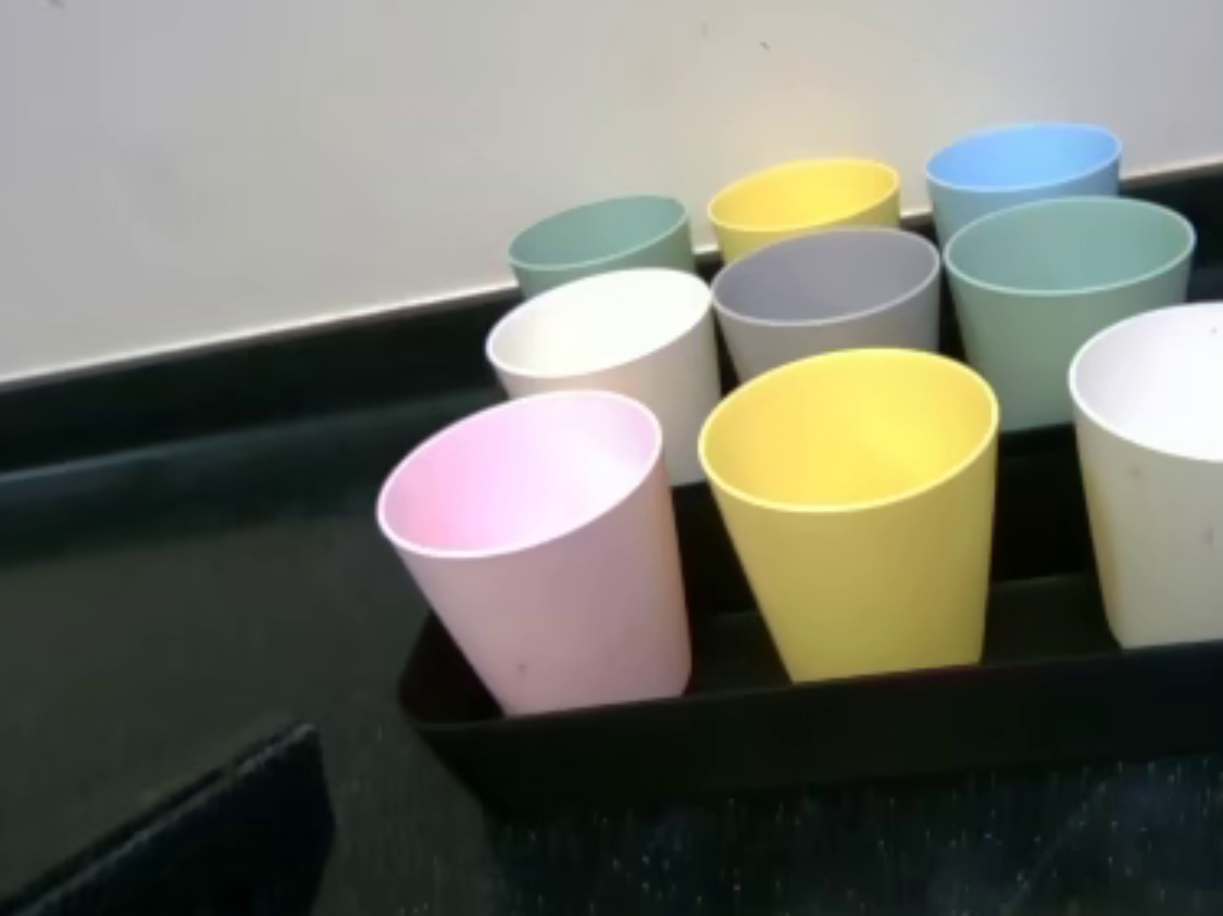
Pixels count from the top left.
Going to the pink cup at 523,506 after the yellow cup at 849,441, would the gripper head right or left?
left
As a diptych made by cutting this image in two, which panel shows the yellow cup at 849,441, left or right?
right
